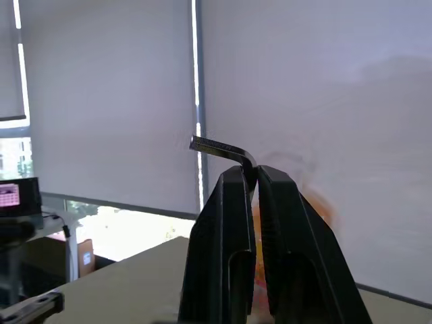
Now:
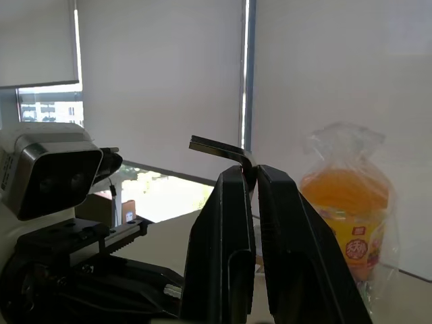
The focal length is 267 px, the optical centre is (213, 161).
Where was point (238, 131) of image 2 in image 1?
[195, 160]
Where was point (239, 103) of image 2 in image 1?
[193, 133]
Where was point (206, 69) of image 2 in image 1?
[159, 101]
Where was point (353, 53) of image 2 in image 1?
[292, 83]
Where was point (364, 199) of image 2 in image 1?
hidden
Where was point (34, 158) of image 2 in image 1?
moved
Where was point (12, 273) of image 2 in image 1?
moved
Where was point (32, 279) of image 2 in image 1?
moved
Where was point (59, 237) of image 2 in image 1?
moved
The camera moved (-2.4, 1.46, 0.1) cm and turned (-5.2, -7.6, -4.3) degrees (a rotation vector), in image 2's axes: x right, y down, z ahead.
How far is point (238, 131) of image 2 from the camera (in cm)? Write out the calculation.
Match in image 1: (195, 160)
Lens distortion: small
Corrected for the turn = (195, 160) rotated by (5.2, 7.6, 4.3) degrees = (231, 136)
Shift in x = 231 - 238 = -7 px, too small to triangulate
Estimated depth ≈ 83.1 cm
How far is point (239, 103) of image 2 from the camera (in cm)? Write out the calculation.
Match in image 1: (193, 133)
Lens distortion: small
Corrected for the turn = (193, 133) rotated by (5.2, 7.6, 4.3) degrees = (232, 108)
Shift in x = 232 - 239 = -7 px, too small to triangulate
Estimated depth ≈ 81.8 cm
